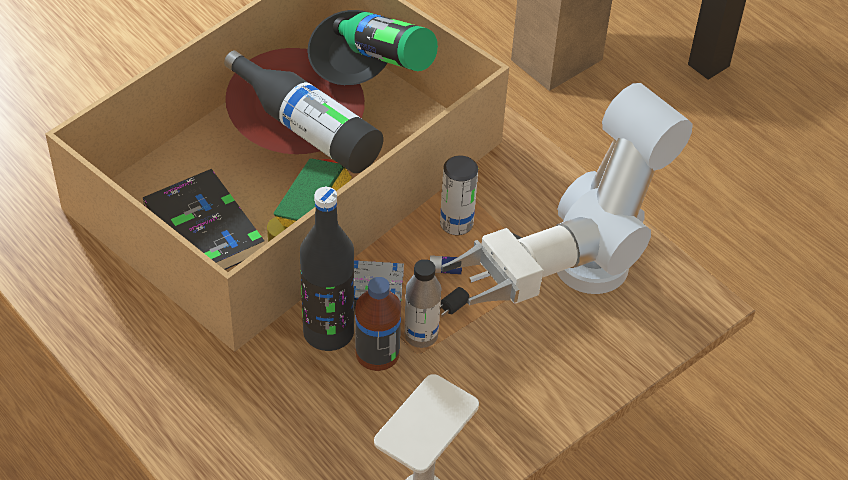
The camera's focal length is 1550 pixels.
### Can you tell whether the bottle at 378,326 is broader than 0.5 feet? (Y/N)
N

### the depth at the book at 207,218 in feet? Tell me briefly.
7.9 feet.

